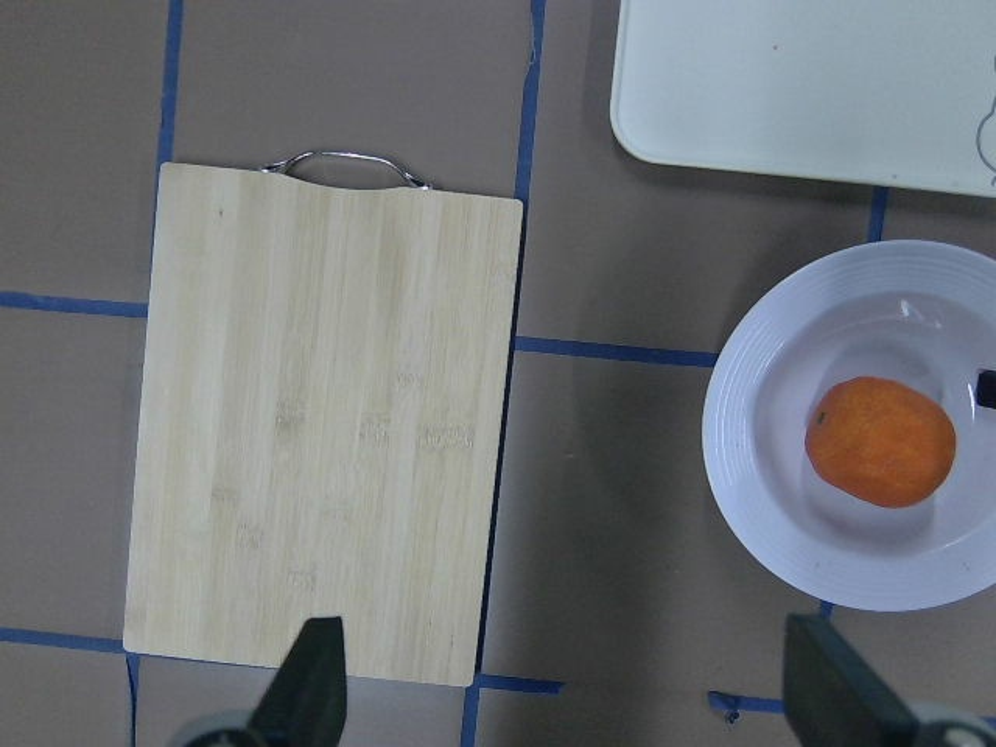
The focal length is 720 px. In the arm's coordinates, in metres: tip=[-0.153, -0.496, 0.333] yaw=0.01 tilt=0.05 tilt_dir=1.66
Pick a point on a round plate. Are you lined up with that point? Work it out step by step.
Round plate: at (894, 310)
Where the gripper would land: (522, 431)
Offset right in the picture ≈ 0.241 m
Offset up in the picture ≈ 0.081 m
Picture right, in the arm's axes = (cos(yaw), sin(yaw)) = (cos(0.01), sin(0.01)) = (1.000, 0.010)
Picture up, in the arm's axes = (-sin(yaw), cos(yaw)) = (-0.010, 1.000)
Move = offset right · picture right + offset up · picture up = 0.241 · (1.000, 0.010) + 0.081 · (-0.010, 1.000) = (0.240, 0.083) m
Target = tip + move = (-0.153, -0.496) + (0.240, 0.083) = (0.087, -0.413) m
Distance to move = √(0.240² + 0.083²) = 0.254 m
Lined up (within 0.02 m)? 0.254 ≥ 0.02, so no
